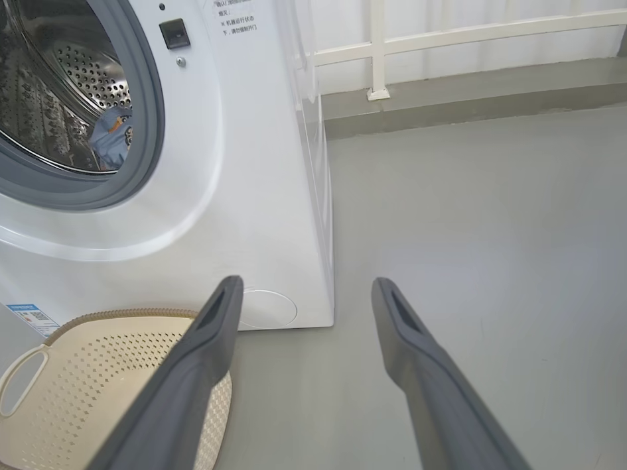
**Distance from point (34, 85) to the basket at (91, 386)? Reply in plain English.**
A straight line from the basket at (91, 386) to point (34, 85) would be 49.0 cm long.

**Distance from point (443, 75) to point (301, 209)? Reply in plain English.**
A straight line from point (301, 209) to point (443, 75) would be 98.4 cm long.

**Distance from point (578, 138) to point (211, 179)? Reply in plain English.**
A straight line from point (211, 179) to point (578, 138) would be 95.2 cm long.

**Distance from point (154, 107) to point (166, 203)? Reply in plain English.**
A straight line from point (166, 203) to point (154, 107) would be 12.1 cm long.

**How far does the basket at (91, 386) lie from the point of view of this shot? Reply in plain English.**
In this image, the depth of the basket at (91, 386) is roughly 50.0 cm.

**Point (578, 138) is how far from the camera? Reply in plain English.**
The picture puts point (578, 138) at a depth of 84.2 cm.

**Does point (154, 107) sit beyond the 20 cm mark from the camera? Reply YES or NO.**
YES

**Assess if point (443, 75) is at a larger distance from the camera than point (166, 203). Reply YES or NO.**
YES

